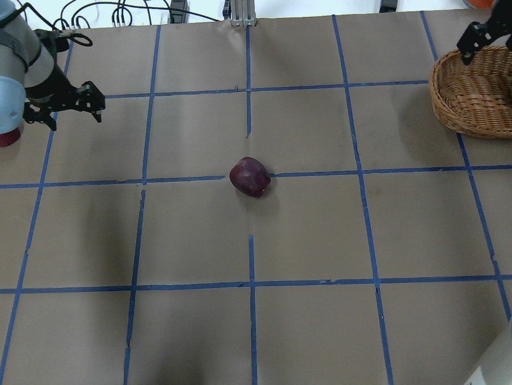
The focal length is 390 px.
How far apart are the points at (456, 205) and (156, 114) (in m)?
0.717
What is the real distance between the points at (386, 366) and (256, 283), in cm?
27.9
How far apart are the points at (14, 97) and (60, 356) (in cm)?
50.8
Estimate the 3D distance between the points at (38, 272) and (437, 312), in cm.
80.6
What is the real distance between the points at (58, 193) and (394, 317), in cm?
76.3
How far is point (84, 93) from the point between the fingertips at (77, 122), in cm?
10.6
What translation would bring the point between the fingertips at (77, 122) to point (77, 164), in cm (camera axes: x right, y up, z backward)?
-5.4, -7.9, -12.9
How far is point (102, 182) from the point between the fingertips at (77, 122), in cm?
16.3
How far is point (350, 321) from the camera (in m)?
0.747
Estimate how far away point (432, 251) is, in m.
0.795
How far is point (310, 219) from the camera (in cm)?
83.3
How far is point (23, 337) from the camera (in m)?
0.769
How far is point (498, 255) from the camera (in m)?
0.784
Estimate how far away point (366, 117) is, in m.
0.935
